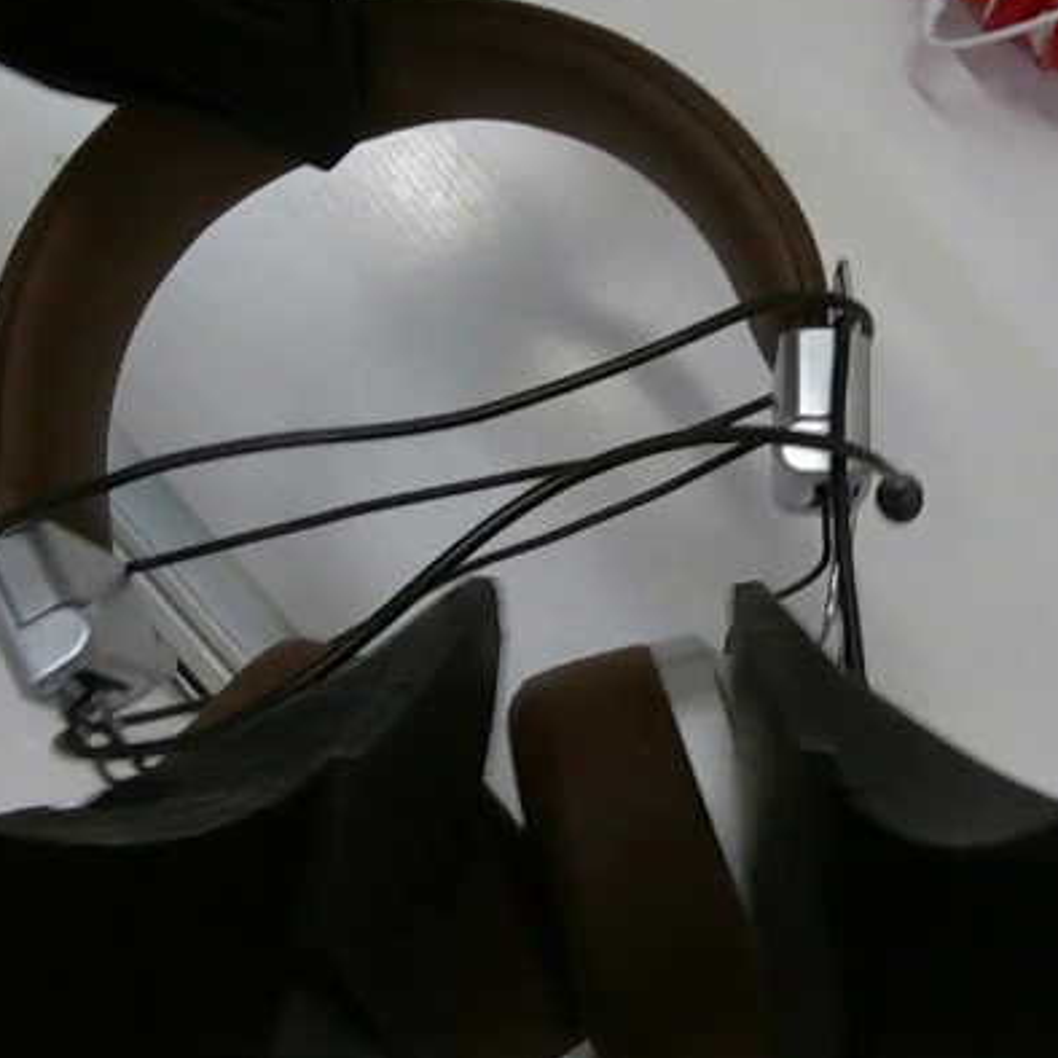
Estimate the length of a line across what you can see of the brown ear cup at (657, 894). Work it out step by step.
True size ≈ 2.0 cm
Endpoints: (562, 924), (729, 873)
Size in pixels = √((729 - 562)² + (924 - 873)²) = 175 px
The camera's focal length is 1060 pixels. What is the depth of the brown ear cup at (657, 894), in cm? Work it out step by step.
Distance = focal length · true size / size in pixels = 1060 · 2.0 / 175 = 12.1 cm
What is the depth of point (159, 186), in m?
0.199
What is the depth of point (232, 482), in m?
0.362
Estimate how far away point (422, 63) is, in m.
0.204
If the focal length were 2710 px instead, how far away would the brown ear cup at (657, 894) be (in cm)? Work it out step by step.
Distance = focal length · true size / size in pixels = 2710 · 2.0 / 175 = 31.0 cm
